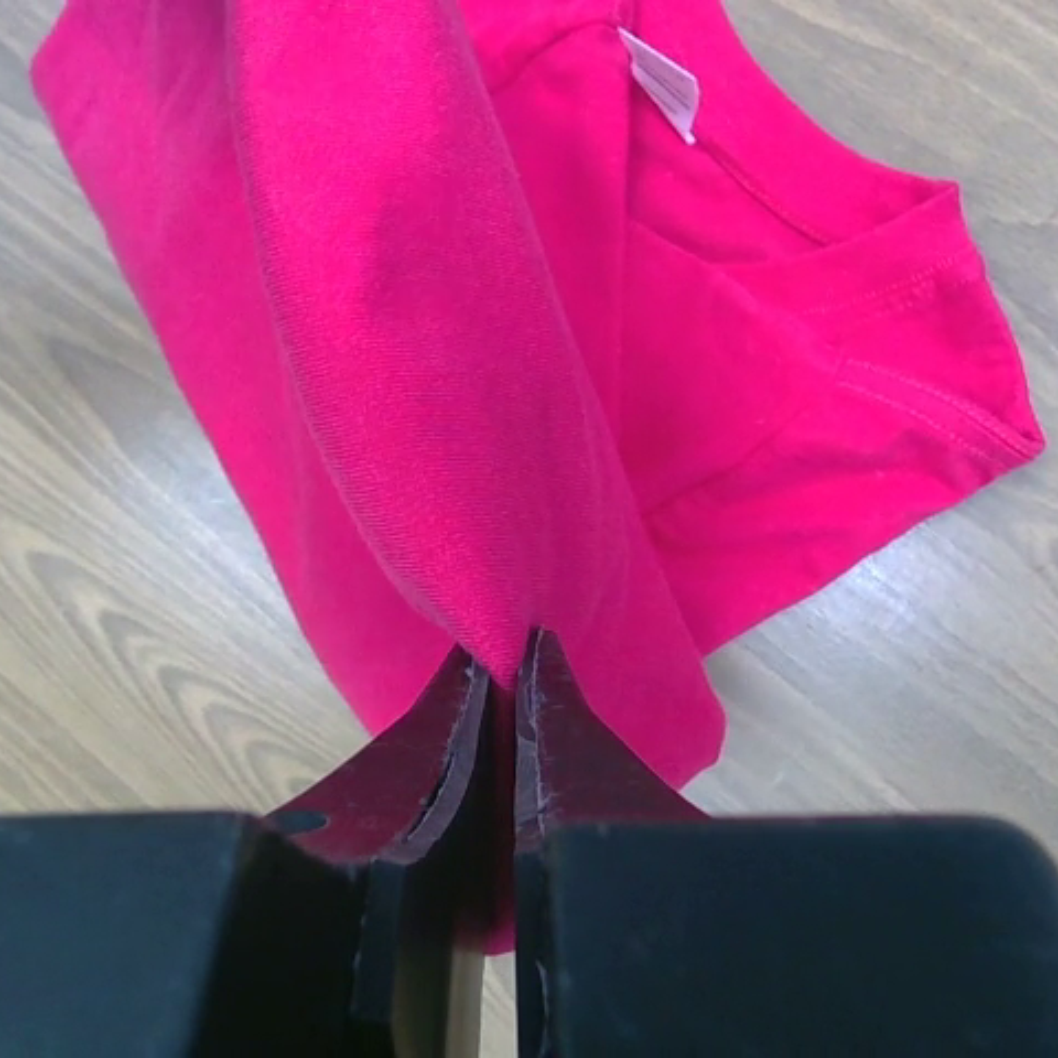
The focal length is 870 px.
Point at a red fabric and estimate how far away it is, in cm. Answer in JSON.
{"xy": [523, 358], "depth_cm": 14.3}
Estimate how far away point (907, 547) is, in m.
0.26
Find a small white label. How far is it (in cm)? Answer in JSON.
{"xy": [671, 87], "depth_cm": 24.6}
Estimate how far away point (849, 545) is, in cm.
25.6
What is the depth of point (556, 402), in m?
0.15
